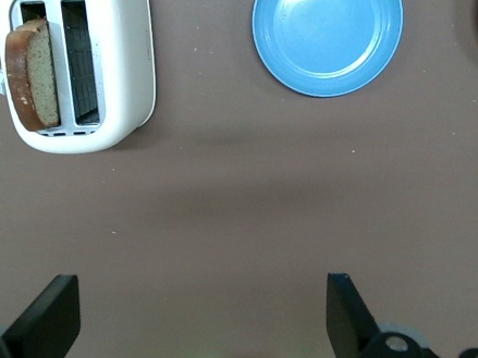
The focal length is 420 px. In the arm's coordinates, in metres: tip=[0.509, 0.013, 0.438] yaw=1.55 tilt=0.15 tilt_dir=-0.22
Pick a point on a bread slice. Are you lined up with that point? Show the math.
Bread slice: at (27, 45)
Where the gripper would land: (232, 94)
Gap right in the image ≈ -0.181 m
Gap up in the image ≈ 0.083 m
Image right, in the arm's axes = (cos(yaw), sin(yaw)) = (cos(1.55), sin(1.55)) = (0.021, 1.000)
Image up, in the arm's axes = (-sin(yaw), cos(yaw)) = (-1.000, 0.021)
Move = gap right · image right + gap up · image up = -0.181 · (0.021, 1.000) + 0.083 · (-1.000, 0.021) = (-0.087, -0.179) m
Goal = tip + move = (0.509, 0.013) + (-0.087, -0.179) = (0.422, -0.166) m
Length of the move = √((-0.087)² + (-0.179)²) = 0.199 m
Lined up (within 0.02 m)? 0.199 ≥ 0.02, so no
